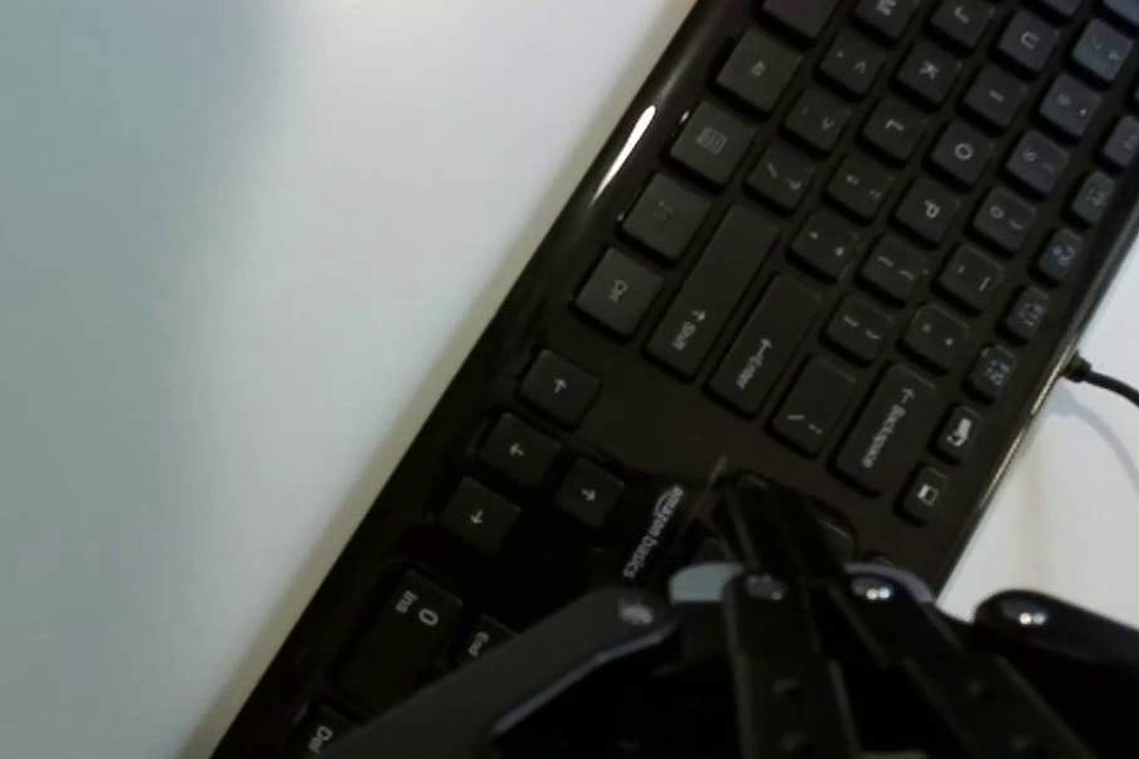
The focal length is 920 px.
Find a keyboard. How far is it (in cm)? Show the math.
Location: (793, 314)
Edges: (514, 287), (950, 568)
Size in the image = √((950 - 514)² + (568 - 287)²) = 519 px
Real size ≈ 13.5 cm
Depth = focal length · real size / size in the image = 920 · 13.5 / 519 = 23.9 cm
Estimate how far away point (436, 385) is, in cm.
24.6
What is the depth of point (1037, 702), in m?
0.095
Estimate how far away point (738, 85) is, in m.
0.244
